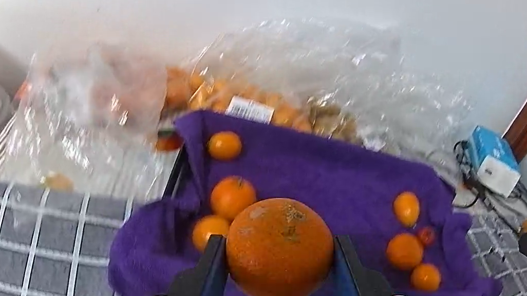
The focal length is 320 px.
> Quick check: is the large orange at pixel (279, 245) narrow enough for fingers that open to 1.7 cm?
A) Yes B) No
B)
> Against the purple fleece cloth at pixel (348, 183), is the large orange at pixel (279, 245) farther from or nearer to the camera? Pick farther or closer.
A) closer B) farther
A)
